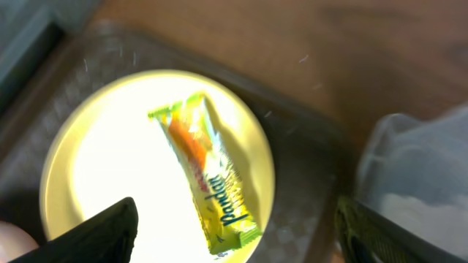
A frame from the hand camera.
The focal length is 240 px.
- In the camera image, which side of the hand is the yellow plate @ (99, 125) on: right or left?
= left
- When the yellow plate @ (99, 125) is moved to the green-yellow wrapper @ (231, 229), is the motion up or down in the image?
= down
- The yellow plate @ (99, 125) doesn't move. Which way, right or left, does the green-yellow wrapper @ (231, 229) need to travel in the image to reach it?
= left
- Is 0.28 m of forward travel too little to carry the fingertips to the point where they line up with the yellow plate @ (99, 125)?
= no
